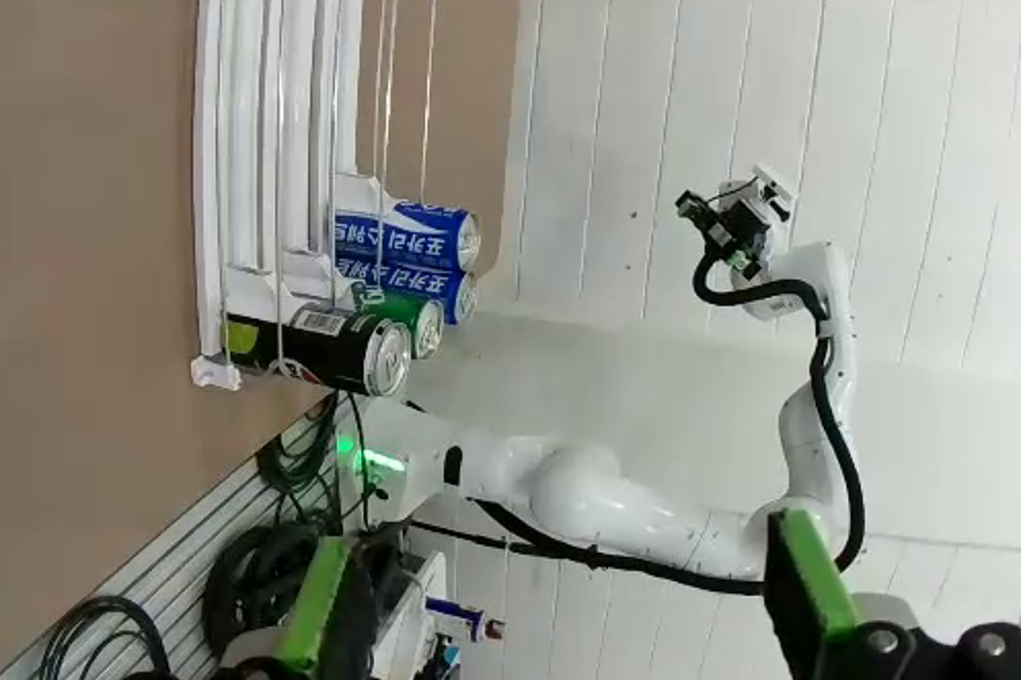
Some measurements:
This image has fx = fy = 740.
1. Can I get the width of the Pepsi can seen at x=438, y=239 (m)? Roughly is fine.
Looks like 0.05 meters.
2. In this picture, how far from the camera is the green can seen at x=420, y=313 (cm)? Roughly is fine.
Roughly 55 centimeters.
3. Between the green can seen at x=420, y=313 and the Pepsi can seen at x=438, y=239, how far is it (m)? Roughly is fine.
Roughly 0.08 meters.
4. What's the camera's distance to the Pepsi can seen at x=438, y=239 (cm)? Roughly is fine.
Depth: 61 centimeters.
